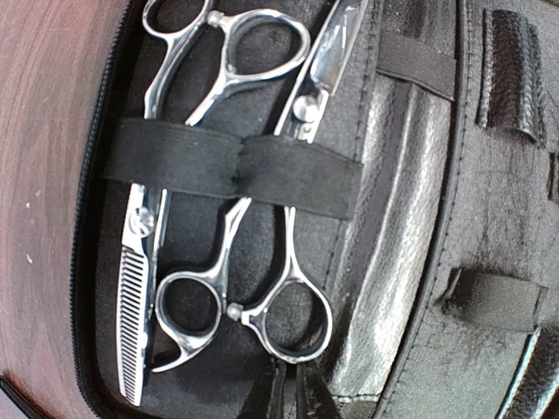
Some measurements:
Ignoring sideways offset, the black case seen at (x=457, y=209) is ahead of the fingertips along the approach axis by 19 millimeters.
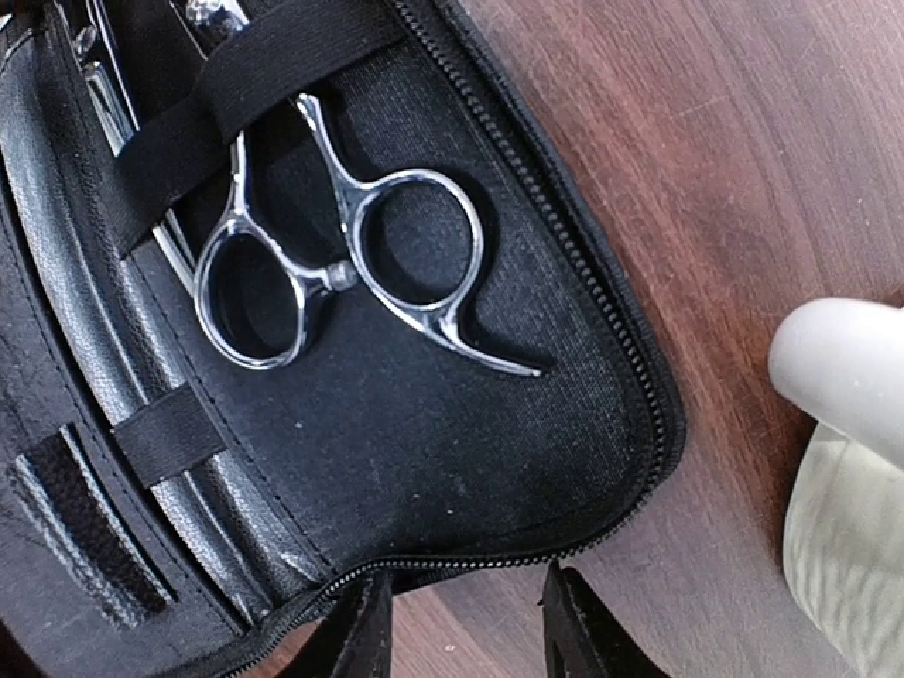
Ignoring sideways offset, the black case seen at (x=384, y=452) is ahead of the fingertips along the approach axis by 13 millimeters.
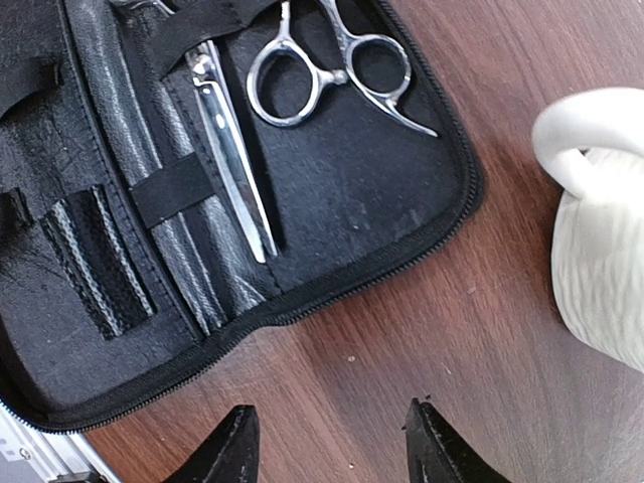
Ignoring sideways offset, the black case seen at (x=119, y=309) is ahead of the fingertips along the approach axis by 23 millimeters.
